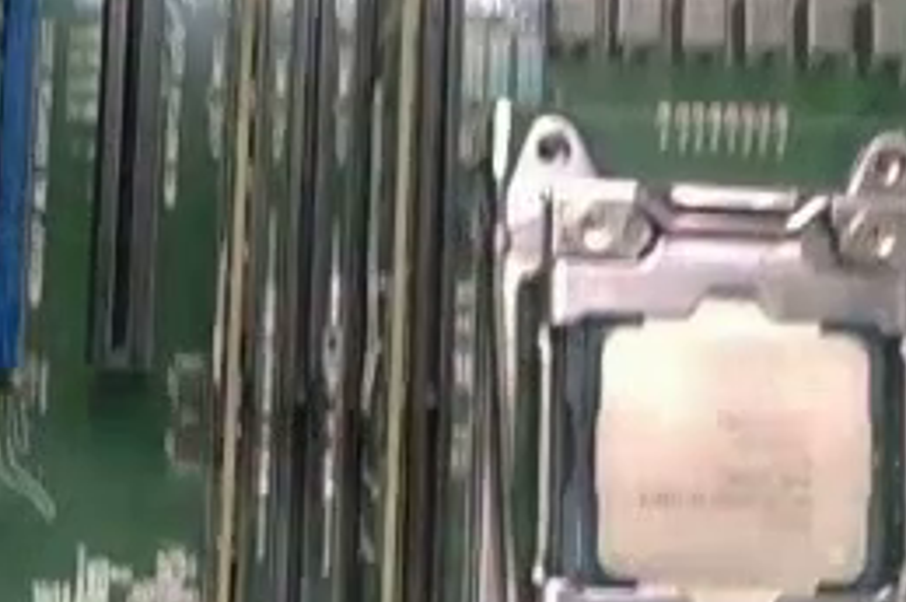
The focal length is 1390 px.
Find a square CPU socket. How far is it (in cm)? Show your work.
Pixel: (732, 411)
Endpoints: (596, 455), (872, 455)
Size in the image = 872 - 596 = 276 px
Physical size ≈ 4.4 cm
Depth = focal length * physical size / size in the image = 1390 * 4.4 / 276 = 22.2 cm
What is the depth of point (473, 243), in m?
0.222
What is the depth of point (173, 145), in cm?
22.0
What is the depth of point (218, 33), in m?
0.222
